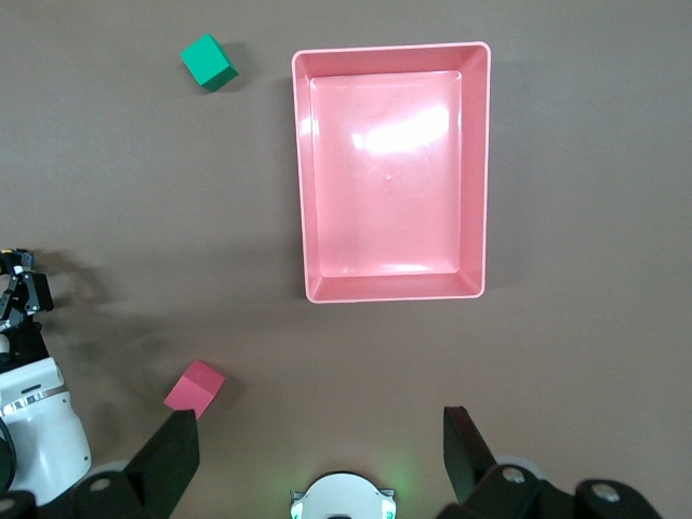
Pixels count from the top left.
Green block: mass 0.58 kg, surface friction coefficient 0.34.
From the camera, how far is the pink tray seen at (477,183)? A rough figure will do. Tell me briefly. The range from the camera to the pink tray seen at (477,183) is 22 inches.
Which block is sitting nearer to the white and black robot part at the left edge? The pink block
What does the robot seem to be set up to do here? It looks set up to pick up the loose blocks and perhaps put them in the container.
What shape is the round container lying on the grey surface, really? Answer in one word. Rectangular
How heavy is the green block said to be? The green block is listed as having a mass of 0.58 kg.
